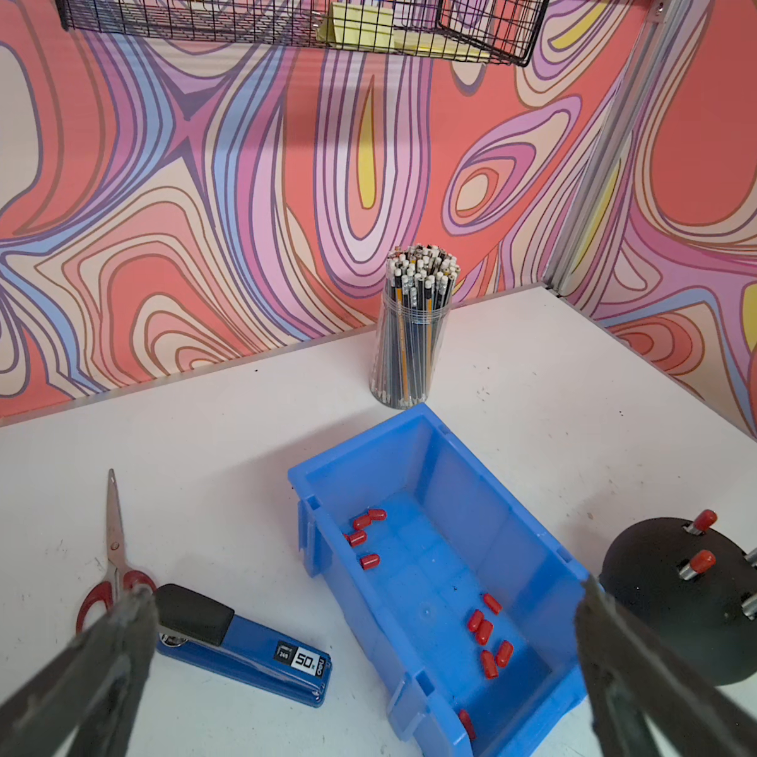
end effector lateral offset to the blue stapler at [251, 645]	Left 3 inches
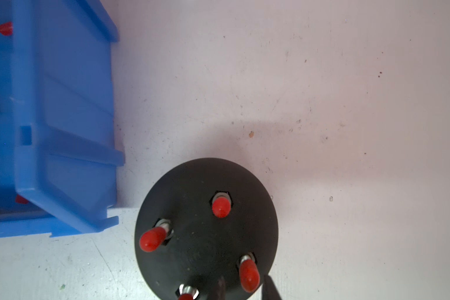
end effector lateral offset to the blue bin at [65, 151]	Left 5 inches
